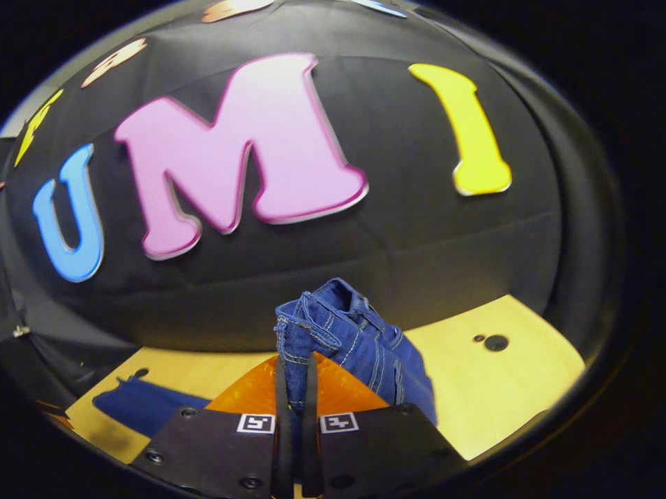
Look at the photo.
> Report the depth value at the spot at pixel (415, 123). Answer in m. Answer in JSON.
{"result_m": 0.228}
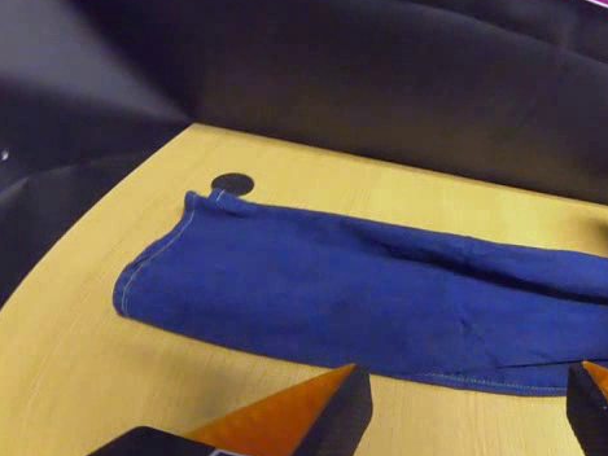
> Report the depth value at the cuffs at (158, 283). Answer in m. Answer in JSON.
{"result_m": 0.382}
